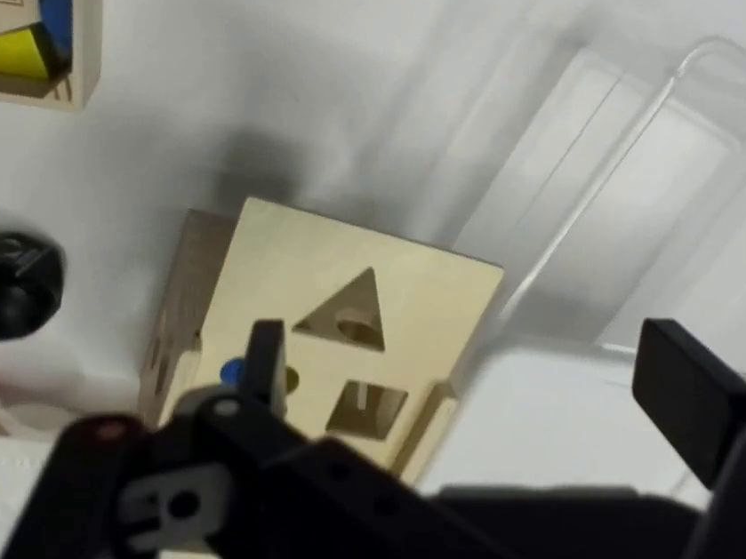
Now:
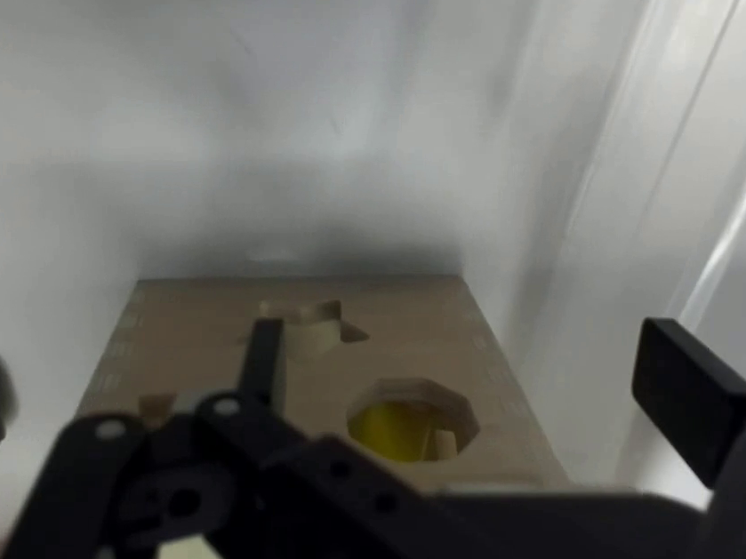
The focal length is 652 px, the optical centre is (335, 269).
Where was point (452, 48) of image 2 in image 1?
[411, 129]
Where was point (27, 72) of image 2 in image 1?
[155, 77]
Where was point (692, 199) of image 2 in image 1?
[519, 247]
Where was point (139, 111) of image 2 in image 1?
[217, 118]
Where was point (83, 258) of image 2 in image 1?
[146, 198]
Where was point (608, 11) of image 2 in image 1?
[499, 131]
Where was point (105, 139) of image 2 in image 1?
[189, 129]
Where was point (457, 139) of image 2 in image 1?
[399, 181]
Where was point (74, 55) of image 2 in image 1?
[189, 75]
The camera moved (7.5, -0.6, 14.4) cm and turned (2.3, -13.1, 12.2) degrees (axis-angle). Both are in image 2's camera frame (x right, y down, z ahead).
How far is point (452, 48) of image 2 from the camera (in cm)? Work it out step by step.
In image 1: (411, 129)
Lens distortion: small
With the camera's turn undone = (411, 129) rotated by (-2.3, 13.1, -12.2) degrees = (536, 120)
Shift in x = 536 - 452 = 84 px
Pixels from centre = 536 - 335 = 201 px
Depth = (focal length * move right - pixels from centre * move ahead) / shift = (652 * 7.5 - 201 * 14.4) / 84 = (4890 - 2894.4) / 84 = 1995.6 / 84 = 23.8 cm
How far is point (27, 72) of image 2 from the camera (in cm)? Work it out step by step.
In image 1: (155, 77)
Lens distortion: small
With the camera's turn undone = (155, 77) rotated by (-2.3, 13.1, -12.2) degrees = (277, 137)
Shift in x = 277 - 27 = 250 px
Pixels from centre = 277 - 335 = -58 px
Depth = (focal length * move right - pixels from centre * move ahead) / shift = (652 * 7.5 - (-58) * 14.4) / 250 = (4890 - (-835.2)) / 250 = 5725.2 / 250 = 22.9 cm
